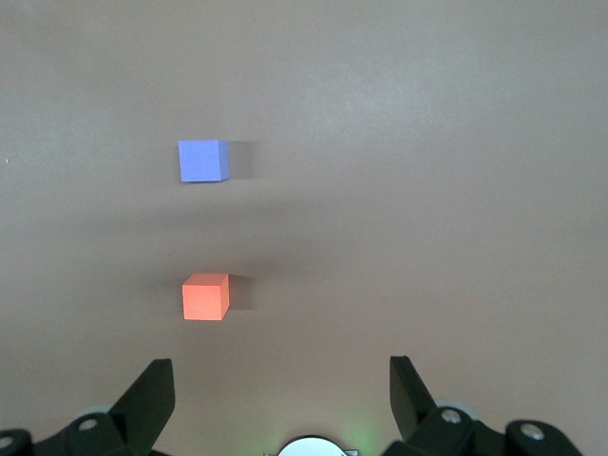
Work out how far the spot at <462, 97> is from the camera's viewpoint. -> 0.569m
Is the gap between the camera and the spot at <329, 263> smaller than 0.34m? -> nope
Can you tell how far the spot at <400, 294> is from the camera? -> 0.648m
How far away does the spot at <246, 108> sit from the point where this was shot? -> 0.582m
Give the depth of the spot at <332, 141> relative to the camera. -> 0.590m
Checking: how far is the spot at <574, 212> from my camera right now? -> 0.606m
